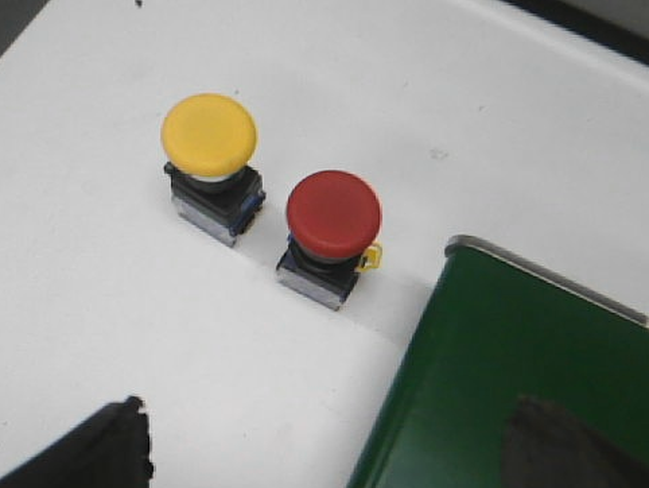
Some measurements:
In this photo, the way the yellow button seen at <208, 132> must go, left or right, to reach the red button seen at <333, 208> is right.
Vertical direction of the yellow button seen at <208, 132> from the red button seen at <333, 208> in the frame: up
